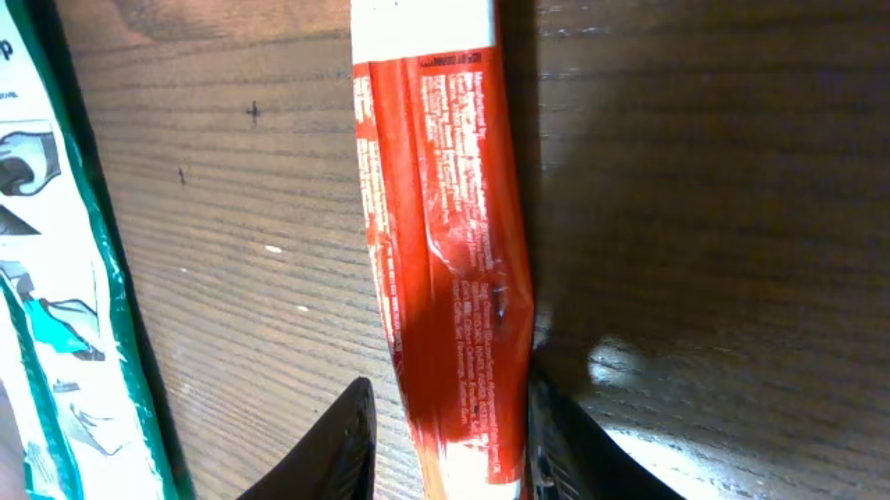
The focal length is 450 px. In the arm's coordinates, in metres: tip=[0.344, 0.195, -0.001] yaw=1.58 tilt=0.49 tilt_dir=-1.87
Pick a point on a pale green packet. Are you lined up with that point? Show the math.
Pale green packet: pixel (73, 377)
Where the gripper would land: (439, 413)
Error right in the image ≈ -0.159 m
Error up in the image ≈ -0.038 m, after correcting for the viewing angle (in raw pixels, the point is above the landing spot)
Image right, in the arm's axes = (cos(yaw), sin(yaw)) = (cos(1.58), sin(1.58)) = (-0.009, 1.000)
Image up, in the arm's axes = (-sin(yaw), cos(yaw)) = (-1.000, -0.009)
Move = error right × image right + error up × image up = -0.159 × (-0.009, 1.000) + (-0.038) × (-1.000, -0.009) = (0.039, -0.159) m
New position = tip + move = (0.344, 0.195) + (0.039, -0.159) = (0.383, 0.036) m
Length of the move = √(0.039² + (-0.159)²) = 0.164 m
Lined up (within 0.02 m)? 0.164 ≥ 0.02, so no
